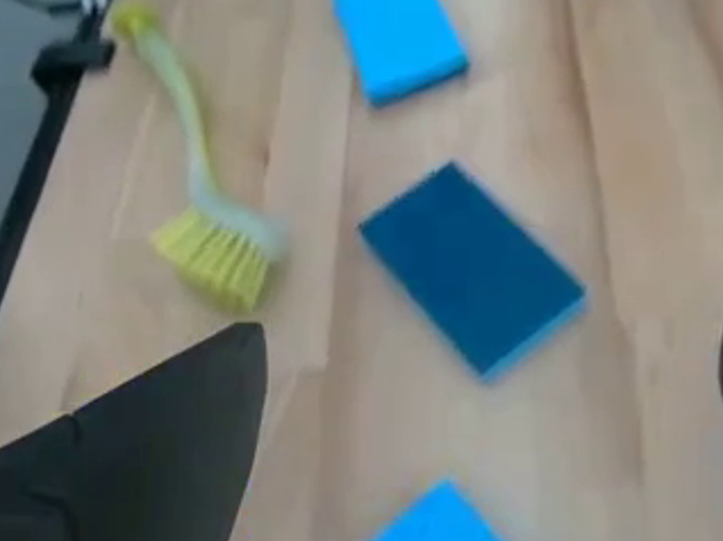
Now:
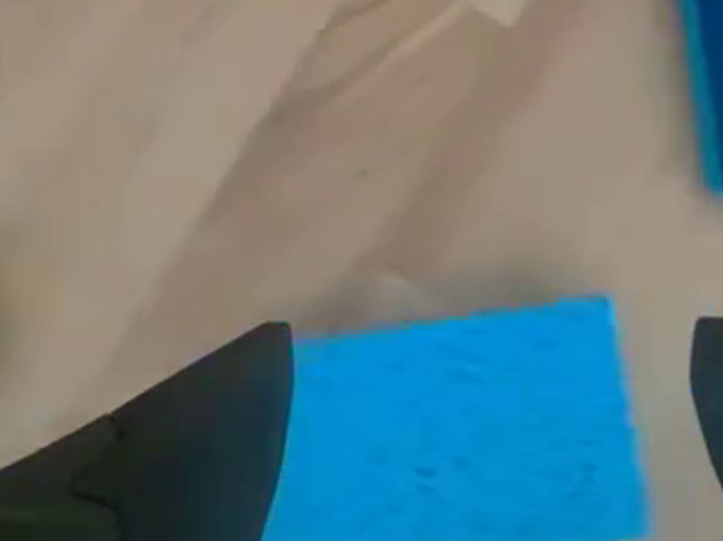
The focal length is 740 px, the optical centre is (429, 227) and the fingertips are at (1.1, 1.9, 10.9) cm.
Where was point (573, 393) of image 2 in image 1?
out of view
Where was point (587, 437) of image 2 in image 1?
out of view
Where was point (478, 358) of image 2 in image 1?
out of view
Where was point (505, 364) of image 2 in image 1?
out of view
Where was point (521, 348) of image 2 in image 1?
[416, 538]
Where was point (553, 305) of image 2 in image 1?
[419, 501]
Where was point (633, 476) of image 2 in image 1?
out of view
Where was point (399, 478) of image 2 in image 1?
out of view
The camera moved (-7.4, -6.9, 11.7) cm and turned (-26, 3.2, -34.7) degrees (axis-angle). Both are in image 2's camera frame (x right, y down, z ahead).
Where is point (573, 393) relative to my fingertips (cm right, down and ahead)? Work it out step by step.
In image 1: out of view, so can't triangulate
Depth: about 19.0 cm
Right of the camera = (x - centre x) * depth / focal length = (573 - 429) * 19.0 / 740 = 3.7 cm
Down from the camera = (y - centre y) * depth / focal length = (393 - 227) * 19.0 / 740 = 4.3 cm
From the fingertips = (right, down, depth) - fingertips = (3.7, 4.3, 19.0) - (1.1, 1.9, 10.9) = (2.6, 2.4, 8.1) cm
Is that point where the fingertips would close? no
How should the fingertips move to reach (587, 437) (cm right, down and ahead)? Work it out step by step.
In image 1: out of view, so can't triangulate
Depth: about 18.9 cm
Right of the camera = (x - centre x) * depth / focal length = (587 - 429) * 18.9 / 740 = 4.0 cm
Down from the camera = (y - centre y) * depth / focal length = (437 - 227) * 18.9 / 740 = 5.4 cm
From the fingertips = (right, down, depth) - fingertips = (4.0, 5.4, 18.9) - (1.1, 1.9, 10.9) = (2.9, 3.5, 8.0) cm
Is that point where the fingertips would close? no
